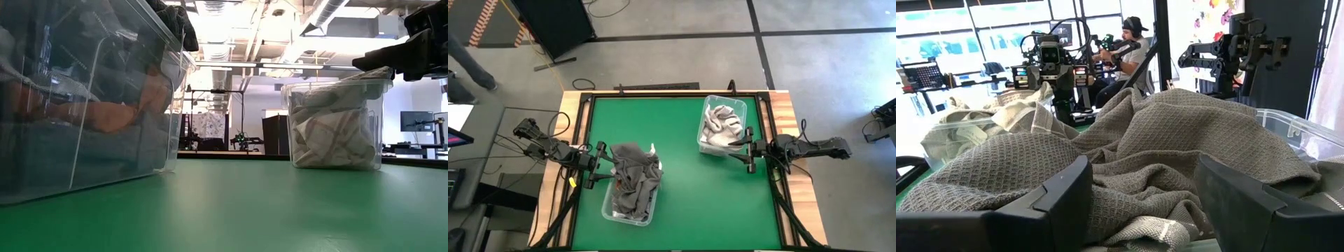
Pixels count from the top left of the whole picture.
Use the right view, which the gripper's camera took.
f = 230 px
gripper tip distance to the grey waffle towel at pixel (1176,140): 13 centimeters
